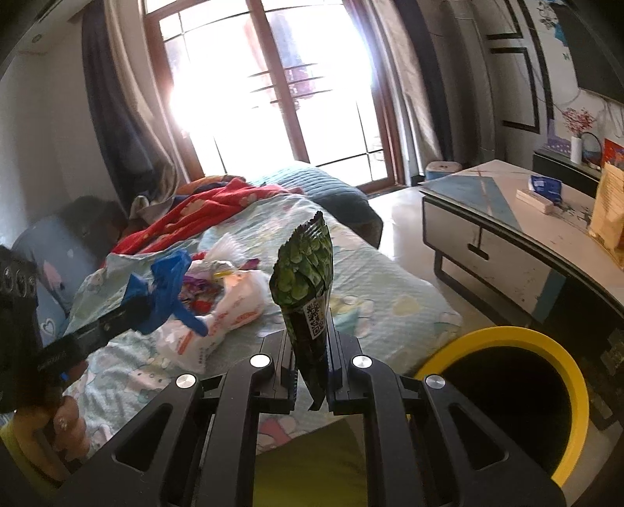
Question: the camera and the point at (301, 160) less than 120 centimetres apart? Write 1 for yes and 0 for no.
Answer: 0

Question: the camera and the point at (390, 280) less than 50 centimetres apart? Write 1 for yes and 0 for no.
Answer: 1

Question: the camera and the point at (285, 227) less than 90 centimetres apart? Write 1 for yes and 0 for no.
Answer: 1

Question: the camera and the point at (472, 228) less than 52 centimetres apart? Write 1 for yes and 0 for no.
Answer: 0

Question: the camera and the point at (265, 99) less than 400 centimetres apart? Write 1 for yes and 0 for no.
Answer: 1

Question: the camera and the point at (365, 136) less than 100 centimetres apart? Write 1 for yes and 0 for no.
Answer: 0

